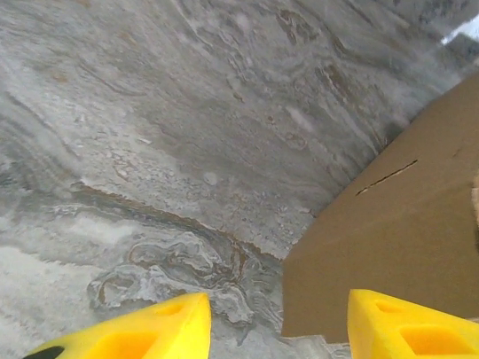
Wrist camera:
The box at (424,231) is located 7.9 cm from the end effector's fingertips.
